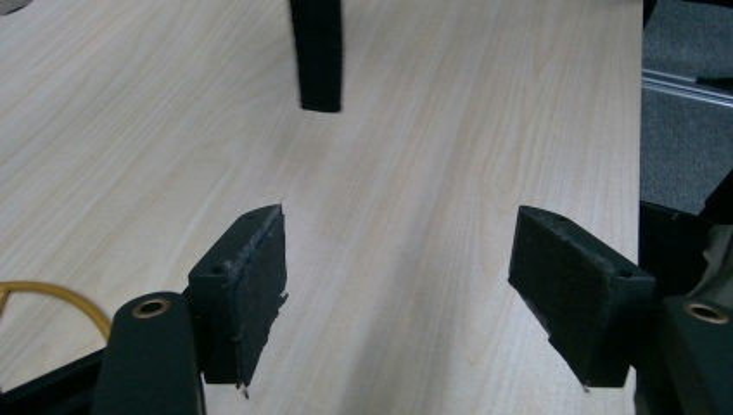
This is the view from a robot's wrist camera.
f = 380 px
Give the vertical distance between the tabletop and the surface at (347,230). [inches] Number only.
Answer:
0.0
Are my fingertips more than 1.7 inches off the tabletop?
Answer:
yes
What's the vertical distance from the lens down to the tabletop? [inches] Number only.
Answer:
7.1
